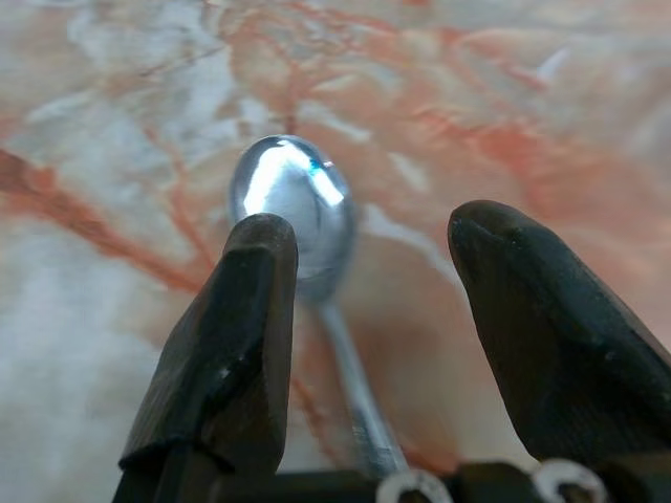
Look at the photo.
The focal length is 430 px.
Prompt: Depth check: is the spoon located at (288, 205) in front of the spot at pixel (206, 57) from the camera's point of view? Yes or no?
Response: Yes

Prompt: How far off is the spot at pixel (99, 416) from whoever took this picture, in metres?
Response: From where the picture was taken, the spot at pixel (99, 416) is about 0.116 metres away.

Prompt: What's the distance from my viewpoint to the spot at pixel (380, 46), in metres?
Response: The spot at pixel (380, 46) appears at a camera distance of 0.219 metres.

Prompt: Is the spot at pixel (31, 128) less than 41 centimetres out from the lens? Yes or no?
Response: Yes

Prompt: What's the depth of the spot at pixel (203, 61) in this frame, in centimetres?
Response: The distance between the lens and the spot at pixel (203, 61) is 21.2 centimetres.

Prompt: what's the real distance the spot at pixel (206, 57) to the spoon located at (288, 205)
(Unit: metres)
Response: A straight line from the spot at pixel (206, 57) to the spoon located at (288, 205) would be 0.123 metres long.

